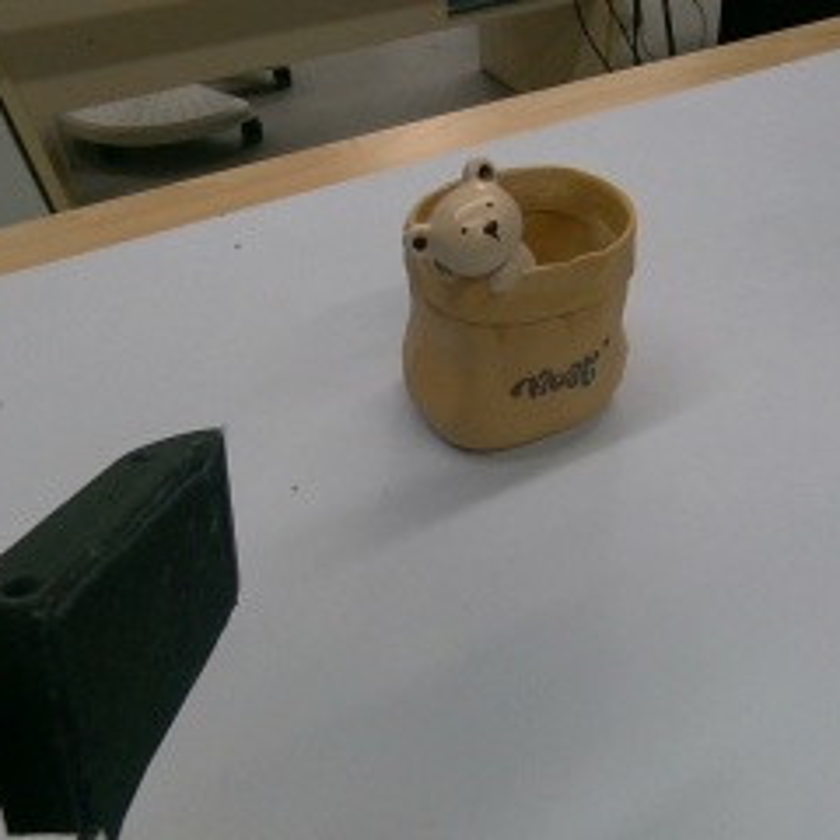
**width of the cup? Reply in plain English.**
The width of the cup is 2.9 in.

**How long does the cup measure from end to end? Reply in plain English.**
A ruler laid along the cup would read about 4.0 in.

